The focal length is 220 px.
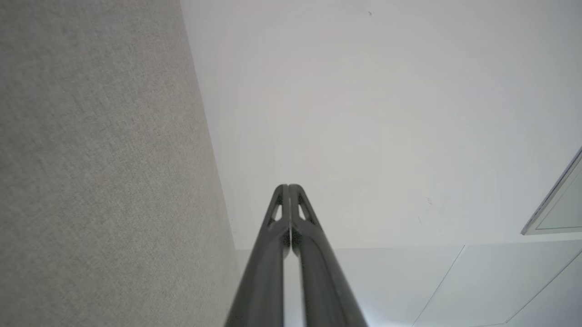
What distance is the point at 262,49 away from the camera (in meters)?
0.502

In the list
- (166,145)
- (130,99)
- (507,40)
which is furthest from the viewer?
(507,40)

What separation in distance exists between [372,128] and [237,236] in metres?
0.612

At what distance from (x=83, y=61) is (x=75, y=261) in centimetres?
13.7

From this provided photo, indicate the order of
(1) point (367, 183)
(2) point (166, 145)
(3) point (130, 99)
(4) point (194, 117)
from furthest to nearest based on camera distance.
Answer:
1. (1) point (367, 183)
2. (4) point (194, 117)
3. (2) point (166, 145)
4. (3) point (130, 99)

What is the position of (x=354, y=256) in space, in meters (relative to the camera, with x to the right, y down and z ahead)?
(0.239, 0.376, 0.808)

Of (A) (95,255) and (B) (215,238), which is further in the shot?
(B) (215,238)

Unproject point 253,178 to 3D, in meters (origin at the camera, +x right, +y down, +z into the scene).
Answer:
(-0.108, 0.075, 0.688)

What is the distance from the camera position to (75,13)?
0.478ft

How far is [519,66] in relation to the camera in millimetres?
450

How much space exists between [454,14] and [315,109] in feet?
1.078

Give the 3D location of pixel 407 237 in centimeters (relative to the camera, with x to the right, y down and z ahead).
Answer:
(39.8, 28.2, 74.4)

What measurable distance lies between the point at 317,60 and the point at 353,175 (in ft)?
1.071

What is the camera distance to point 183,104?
296 mm

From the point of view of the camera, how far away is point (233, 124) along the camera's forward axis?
1.966 ft

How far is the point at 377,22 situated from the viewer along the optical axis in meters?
0.450

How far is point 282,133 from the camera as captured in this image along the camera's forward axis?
60.1cm

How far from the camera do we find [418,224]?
2.329 ft

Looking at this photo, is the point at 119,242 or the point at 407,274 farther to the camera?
the point at 407,274

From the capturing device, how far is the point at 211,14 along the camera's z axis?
47.0cm

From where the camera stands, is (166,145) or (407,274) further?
(407,274)

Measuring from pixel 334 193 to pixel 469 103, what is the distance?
39.9 cm

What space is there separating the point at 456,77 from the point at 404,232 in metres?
0.498
